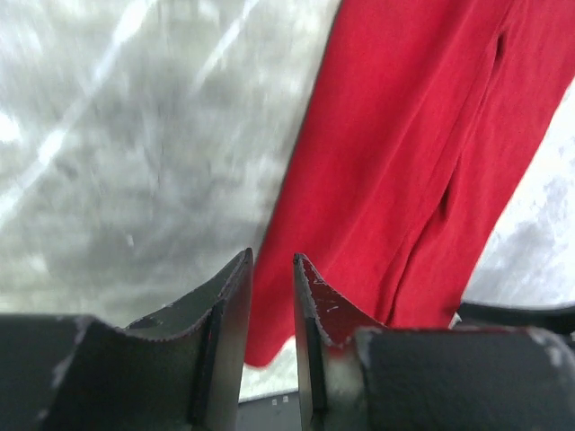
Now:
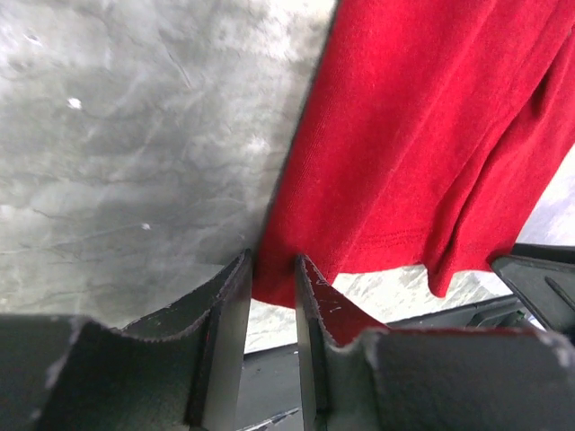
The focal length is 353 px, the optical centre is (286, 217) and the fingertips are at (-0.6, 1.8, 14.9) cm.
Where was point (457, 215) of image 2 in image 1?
[395, 290]
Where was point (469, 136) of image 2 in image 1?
[395, 234]
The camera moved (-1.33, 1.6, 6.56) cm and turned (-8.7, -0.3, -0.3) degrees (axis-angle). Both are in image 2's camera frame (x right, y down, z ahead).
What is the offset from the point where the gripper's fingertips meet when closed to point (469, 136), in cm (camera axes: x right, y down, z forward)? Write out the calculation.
In image 1: (395, 234)
Lens distortion: small
Corrected for the turn = (395, 234) rotated by (8.7, 0.3, 0.3) degrees = (398, 181)
Shift in x = 398 − 469 = -71 px
Pixels from centre = 398 − 286 = 112 px
Depth = (focal length × move right − pixels from centre × move ahead) / shift = (353 × (-1.33) − 112 × 6.56) / (-71) = (-469.49 − 734.72) / (-71) = -1204.21 / (-71) = 17.0 cm
Right of the camera = (x − centre x) × depth / focal length = (469 − 286) × 17.0 / 353 = 8.8 cm
Down from the camera = (y − centre y) × depth / focal length = (136 − 217) × 17.0 / 353 = -3.9 cm
From the fingertips = (right, down, depth) − fingertips = (8.8, -3.9, 17.0) − (-0.6, 1.8, 14.9) = (9.4, -5.7, 2.1) cm
Between the fingers? no
